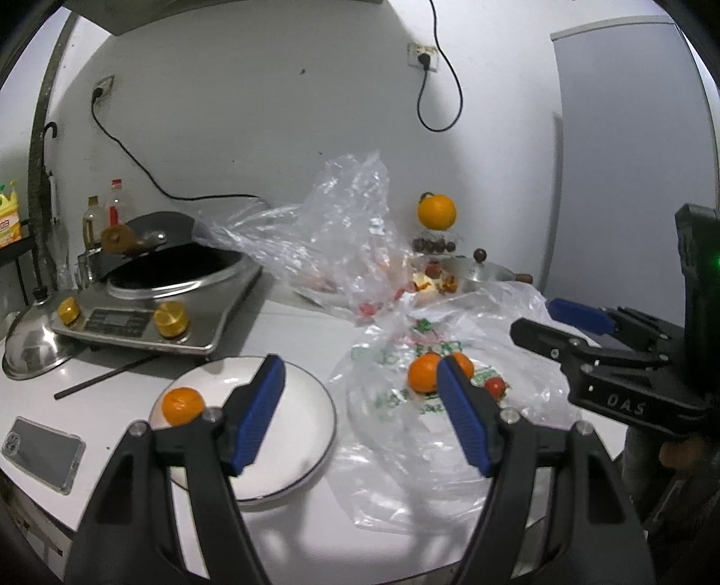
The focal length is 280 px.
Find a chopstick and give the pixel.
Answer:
[104,376]

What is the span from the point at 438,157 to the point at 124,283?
0.792 metres

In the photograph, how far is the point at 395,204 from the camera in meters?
0.725

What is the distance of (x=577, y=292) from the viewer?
1.853 feet

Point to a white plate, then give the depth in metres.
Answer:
(288, 432), 0.225 metres

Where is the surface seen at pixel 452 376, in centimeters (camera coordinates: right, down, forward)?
(3.7, 3.3, 9.8)

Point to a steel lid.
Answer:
(32,346)

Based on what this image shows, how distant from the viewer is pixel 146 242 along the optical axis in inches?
13.26

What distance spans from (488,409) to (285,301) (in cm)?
46.9

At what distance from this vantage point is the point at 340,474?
0.190 m

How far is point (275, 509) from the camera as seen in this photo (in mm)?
153

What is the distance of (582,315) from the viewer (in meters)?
0.159

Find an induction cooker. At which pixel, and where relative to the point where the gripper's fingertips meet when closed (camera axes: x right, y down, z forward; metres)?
(149, 315), offset (-0.260, -0.004, 0.139)

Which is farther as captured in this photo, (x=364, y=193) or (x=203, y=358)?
(x=364, y=193)

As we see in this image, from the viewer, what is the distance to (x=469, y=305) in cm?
37.3

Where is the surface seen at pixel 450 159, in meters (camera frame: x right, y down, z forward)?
(0.267, -0.379, 0.702)

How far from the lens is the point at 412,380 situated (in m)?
0.284

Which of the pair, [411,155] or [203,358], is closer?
[203,358]

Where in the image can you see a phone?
(43, 452)

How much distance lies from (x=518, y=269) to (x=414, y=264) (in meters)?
0.545

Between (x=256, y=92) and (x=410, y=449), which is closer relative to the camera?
(x=410, y=449)

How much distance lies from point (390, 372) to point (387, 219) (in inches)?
10.92
